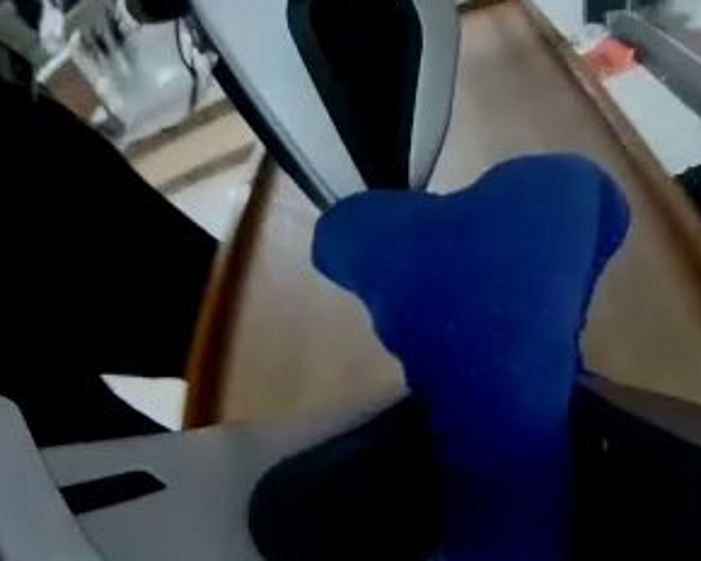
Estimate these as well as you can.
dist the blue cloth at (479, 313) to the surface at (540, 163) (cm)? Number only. 4.9
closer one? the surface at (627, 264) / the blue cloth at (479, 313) blue cloth at (479, 313)
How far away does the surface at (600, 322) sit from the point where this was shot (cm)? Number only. 13.9
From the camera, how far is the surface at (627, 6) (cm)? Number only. 52.9
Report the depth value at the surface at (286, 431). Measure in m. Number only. 0.075
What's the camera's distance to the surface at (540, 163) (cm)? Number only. 9.1
